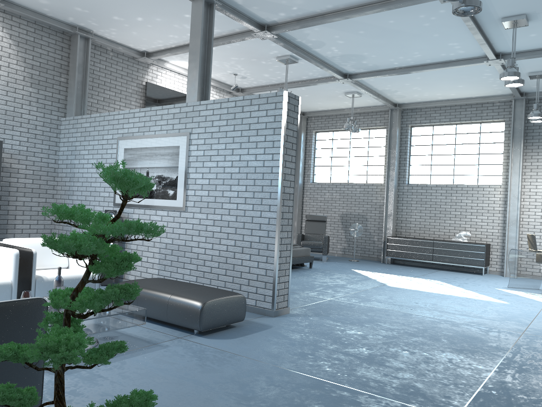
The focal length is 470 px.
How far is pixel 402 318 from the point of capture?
546 centimetres

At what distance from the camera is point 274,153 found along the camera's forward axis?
17.2 ft

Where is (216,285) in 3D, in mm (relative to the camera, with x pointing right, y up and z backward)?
(-655, -987, -5666)

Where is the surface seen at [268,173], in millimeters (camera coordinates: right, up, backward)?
(-27, 337, -5286)

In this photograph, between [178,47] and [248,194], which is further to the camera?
[178,47]

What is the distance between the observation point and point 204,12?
6.20m

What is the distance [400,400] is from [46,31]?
296 inches

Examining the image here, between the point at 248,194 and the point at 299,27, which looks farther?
the point at 299,27

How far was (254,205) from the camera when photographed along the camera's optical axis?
5.38 m

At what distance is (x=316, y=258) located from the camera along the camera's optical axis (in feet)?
39.3

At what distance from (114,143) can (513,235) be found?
330 inches

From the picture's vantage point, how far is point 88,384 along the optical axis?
301cm

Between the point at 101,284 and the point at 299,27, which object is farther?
the point at 299,27

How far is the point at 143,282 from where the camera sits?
493 cm

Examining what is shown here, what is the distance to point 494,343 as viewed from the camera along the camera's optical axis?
460 cm

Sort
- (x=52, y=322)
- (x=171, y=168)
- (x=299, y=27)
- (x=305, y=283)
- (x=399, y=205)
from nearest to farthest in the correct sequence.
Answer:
(x=52, y=322) → (x=171, y=168) → (x=299, y=27) → (x=305, y=283) → (x=399, y=205)

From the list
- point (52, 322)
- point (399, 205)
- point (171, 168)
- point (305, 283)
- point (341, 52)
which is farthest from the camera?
point (399, 205)

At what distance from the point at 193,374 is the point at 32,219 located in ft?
17.7

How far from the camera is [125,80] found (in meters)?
8.80

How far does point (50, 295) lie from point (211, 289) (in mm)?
2880

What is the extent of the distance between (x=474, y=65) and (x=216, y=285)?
5.95m

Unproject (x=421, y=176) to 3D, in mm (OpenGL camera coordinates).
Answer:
(3777, 686, -11814)

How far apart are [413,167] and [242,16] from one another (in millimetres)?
6735
